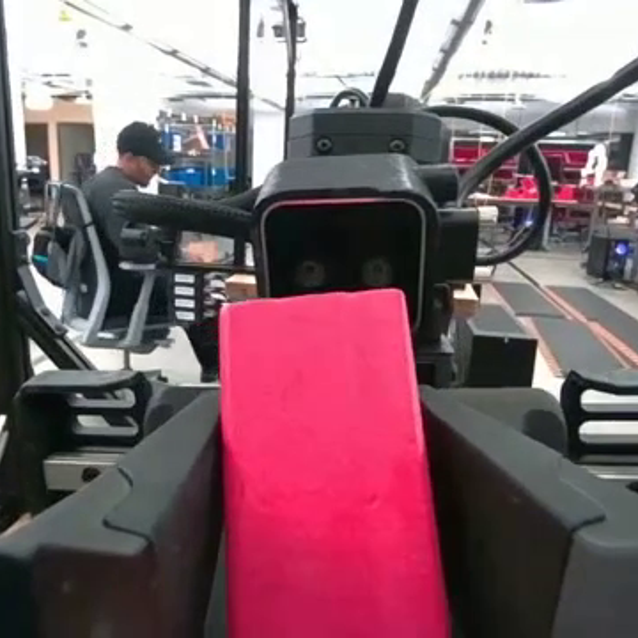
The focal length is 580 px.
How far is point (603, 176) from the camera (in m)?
5.10
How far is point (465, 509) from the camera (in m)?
0.08
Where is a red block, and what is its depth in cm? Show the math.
Pixel: (335, 576)
Opposite edges: (223, 469), (425, 463)
Size in pixels = √((425 − 223)² + (469 − 463)²) = 202 px
True size ≈ 3.0 cm
Distance from the camera = focal length × true size ÷ size in pixels = 580 × 3.0 ÷ 202 = 8.6 cm
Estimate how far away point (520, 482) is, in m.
0.07
